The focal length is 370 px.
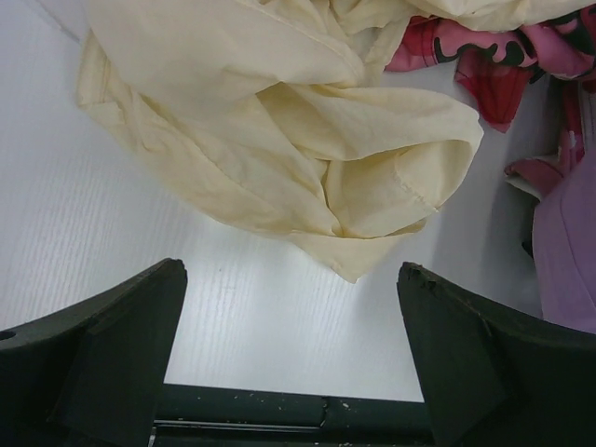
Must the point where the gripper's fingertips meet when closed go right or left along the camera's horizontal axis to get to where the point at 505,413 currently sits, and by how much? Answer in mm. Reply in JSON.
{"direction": "right", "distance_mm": 46}

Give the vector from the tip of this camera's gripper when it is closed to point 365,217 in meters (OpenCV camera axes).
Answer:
(0.047, -0.023, 0.089)

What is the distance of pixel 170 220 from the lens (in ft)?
0.841

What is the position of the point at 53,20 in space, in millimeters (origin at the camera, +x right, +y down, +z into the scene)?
(-152, -127, 224)

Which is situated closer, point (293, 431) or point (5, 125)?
point (5, 125)

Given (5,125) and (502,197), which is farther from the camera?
(502,197)

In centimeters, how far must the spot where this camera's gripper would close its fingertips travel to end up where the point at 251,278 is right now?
13.4

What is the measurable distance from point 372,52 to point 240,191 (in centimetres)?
14.1

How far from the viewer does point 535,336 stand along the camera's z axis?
72 mm

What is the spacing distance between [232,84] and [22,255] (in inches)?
7.10

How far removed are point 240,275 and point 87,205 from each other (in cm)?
11.4

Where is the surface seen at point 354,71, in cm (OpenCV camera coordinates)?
(3.1, -8.6, 20.4)

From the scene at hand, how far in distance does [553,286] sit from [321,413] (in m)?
0.213

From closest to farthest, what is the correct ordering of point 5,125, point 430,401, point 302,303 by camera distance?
point 430,401, point 5,125, point 302,303

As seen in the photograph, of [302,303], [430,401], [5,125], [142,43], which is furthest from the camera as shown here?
[302,303]

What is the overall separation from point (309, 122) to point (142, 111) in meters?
0.101

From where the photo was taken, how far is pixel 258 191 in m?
0.251

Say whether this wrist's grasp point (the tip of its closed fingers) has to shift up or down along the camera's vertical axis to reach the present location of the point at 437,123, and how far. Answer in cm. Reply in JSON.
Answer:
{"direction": "up", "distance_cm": 6.7}

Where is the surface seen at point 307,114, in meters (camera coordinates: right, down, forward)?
(0.005, -0.067, 0.221)

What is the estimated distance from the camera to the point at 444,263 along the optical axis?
1.071 ft

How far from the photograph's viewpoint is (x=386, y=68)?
276mm

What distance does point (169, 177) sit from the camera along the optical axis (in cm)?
24.2

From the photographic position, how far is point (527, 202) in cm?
34.7

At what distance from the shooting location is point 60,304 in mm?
242

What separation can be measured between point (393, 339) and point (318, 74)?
234 millimetres

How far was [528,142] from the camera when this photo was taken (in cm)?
33.9
